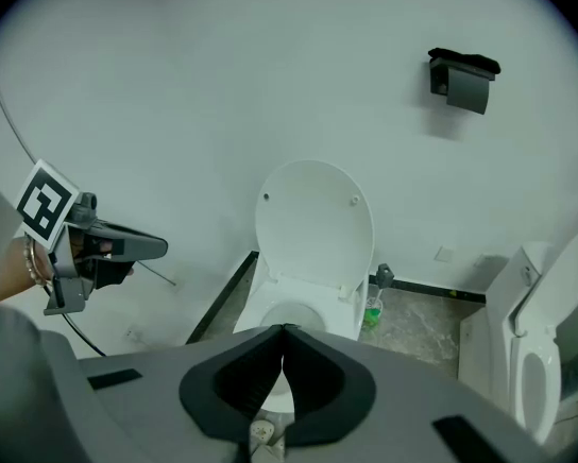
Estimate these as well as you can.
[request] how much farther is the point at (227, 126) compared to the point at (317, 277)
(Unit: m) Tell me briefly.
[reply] Roughly 0.177 m.
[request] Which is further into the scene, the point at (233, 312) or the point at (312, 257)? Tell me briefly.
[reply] The point at (233, 312) sits farther back.
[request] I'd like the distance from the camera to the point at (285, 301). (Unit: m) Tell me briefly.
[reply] It's 0.527 m away.
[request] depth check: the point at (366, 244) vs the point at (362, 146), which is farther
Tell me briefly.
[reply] Looks like the point at (362, 146).
